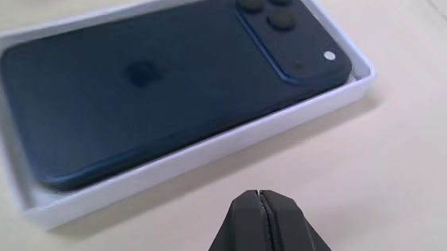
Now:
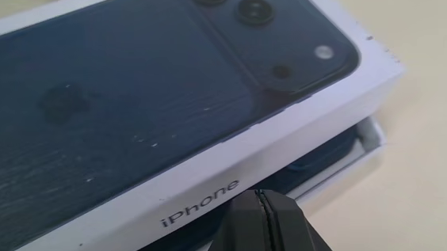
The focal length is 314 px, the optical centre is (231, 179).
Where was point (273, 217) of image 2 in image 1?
on the gripper
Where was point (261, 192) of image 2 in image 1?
on the gripper
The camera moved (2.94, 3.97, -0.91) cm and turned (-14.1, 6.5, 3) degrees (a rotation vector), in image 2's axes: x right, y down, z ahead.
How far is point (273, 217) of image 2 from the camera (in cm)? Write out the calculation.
In image 1: it moves with the camera, so can't triangulate
Depth by eye ≈ 7.5 cm
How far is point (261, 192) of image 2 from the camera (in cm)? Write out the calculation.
In image 1: it moves with the camera, so can't triangulate
Depth by eye ≈ 8.7 cm
